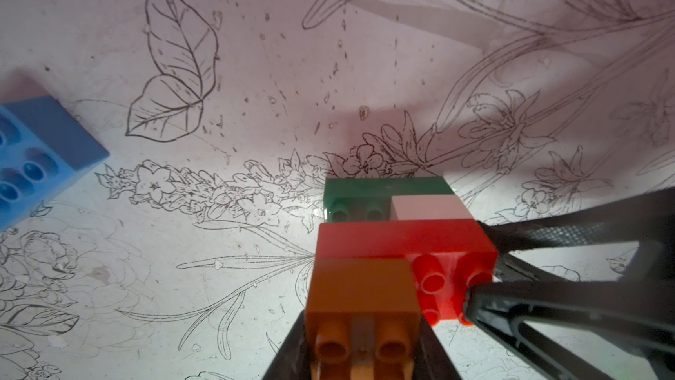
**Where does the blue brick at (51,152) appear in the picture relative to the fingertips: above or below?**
above

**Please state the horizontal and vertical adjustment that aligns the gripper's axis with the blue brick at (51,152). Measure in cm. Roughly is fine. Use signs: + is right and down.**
-13, -5

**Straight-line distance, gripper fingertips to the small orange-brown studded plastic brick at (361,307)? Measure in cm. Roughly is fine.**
3

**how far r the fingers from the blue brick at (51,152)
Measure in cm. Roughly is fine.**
14

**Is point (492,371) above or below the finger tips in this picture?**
below

